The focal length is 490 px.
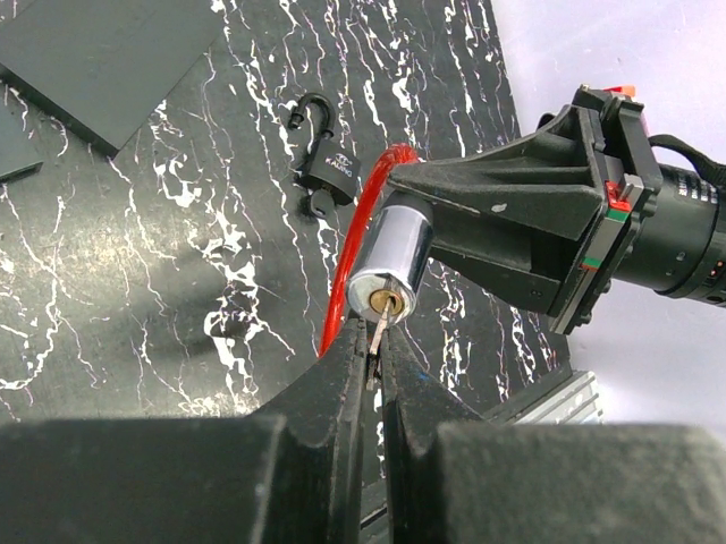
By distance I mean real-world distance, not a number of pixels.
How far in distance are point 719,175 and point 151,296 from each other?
38.0cm

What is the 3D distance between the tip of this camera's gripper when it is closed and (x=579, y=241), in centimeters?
9.9

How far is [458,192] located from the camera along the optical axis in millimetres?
190

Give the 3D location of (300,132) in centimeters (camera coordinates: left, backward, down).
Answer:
(6.3, -50.0, -14.2)

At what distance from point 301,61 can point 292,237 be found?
0.187 meters

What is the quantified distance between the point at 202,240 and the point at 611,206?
0.339 meters

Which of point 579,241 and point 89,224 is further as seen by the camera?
point 89,224

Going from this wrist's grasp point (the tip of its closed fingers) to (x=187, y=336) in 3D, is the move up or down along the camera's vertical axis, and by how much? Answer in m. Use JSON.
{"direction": "down", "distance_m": 0.034}

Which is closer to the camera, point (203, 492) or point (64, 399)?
point (203, 492)

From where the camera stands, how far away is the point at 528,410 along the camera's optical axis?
0.677 metres

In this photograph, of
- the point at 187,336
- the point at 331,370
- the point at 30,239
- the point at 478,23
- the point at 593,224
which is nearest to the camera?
the point at 331,370

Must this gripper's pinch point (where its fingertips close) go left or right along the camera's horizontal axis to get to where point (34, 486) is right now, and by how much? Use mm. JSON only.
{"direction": "left", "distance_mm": 24}

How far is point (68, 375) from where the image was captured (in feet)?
1.168

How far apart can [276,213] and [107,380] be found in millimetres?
203

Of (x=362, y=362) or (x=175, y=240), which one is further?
(x=175, y=240)

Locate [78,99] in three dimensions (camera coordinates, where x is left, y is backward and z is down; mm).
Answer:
(205, -359, -125)

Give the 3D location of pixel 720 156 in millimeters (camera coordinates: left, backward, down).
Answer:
(-438, -579, -141)

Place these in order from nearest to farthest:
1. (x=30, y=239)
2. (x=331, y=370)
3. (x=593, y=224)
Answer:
(x=331, y=370), (x=593, y=224), (x=30, y=239)

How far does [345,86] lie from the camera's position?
544 mm

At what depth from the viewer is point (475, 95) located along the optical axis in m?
0.686

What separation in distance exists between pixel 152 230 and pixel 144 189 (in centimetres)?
3.4

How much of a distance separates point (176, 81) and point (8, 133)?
5.03 inches

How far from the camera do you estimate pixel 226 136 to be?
451 millimetres

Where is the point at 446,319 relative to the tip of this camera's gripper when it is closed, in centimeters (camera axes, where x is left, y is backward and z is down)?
(-10.0, -44.9, 3.9)

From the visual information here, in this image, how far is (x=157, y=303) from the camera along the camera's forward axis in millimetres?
398

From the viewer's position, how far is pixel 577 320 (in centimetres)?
21.5

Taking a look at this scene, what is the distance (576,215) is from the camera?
0.182m
